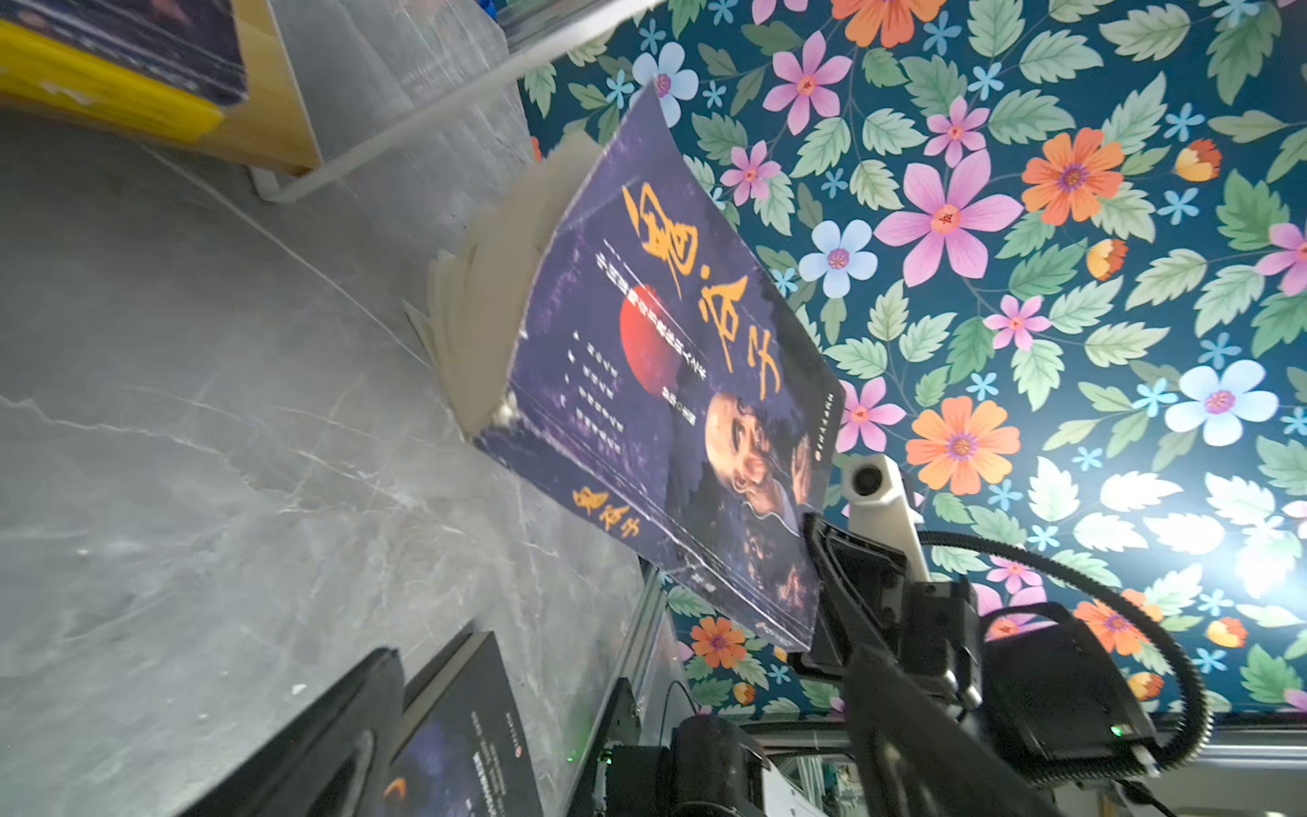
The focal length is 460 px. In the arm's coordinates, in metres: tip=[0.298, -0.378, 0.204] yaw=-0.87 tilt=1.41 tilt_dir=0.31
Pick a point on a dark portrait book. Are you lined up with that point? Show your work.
Dark portrait book: at (633, 372)
Where the gripper would land if lowered vertically: (85, 732)
Error right in the picture ≈ 0.015 m
Error up in the picture ≈ 0.096 m
Picture right, in the arm's axes = (cos(yaw), sin(yaw)) = (cos(-0.87), sin(-0.87)) = (0.645, -0.764)
Picture up, in the arm's axes = (-sin(yaw), cos(yaw)) = (0.764, 0.645)
Move = error right × picture right + error up × picture up = 0.015 × (0.645, -0.764) + 0.096 × (0.764, 0.645) = (0.083, 0.050) m
Goal = tip + move = (0.298, -0.378) + (0.083, 0.050) = (0.381, -0.328) m
Length of the move = √(0.083² + 0.050²) = 0.097 m
Lined up (within 0.02 m)? 0.097 ≥ 0.02, so no
